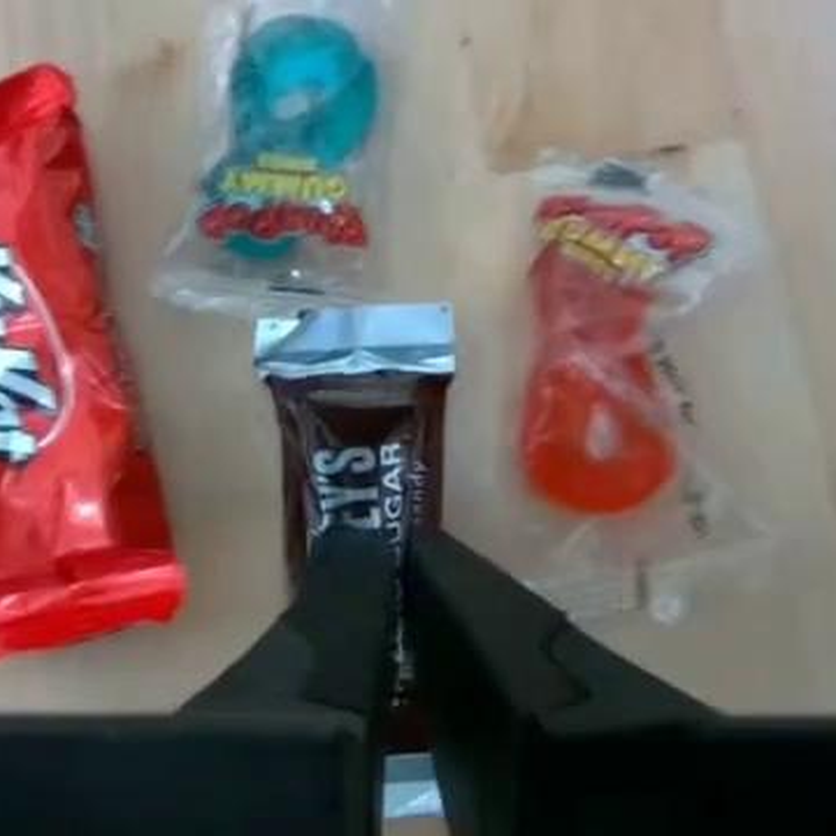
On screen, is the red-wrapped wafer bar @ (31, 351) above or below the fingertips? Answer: above
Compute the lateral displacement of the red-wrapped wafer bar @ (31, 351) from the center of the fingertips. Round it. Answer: 5 cm left
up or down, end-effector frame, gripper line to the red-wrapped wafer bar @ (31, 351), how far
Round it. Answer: 3 cm up
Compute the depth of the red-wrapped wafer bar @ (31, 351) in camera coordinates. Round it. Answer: around 11 cm
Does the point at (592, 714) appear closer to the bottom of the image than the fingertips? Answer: yes
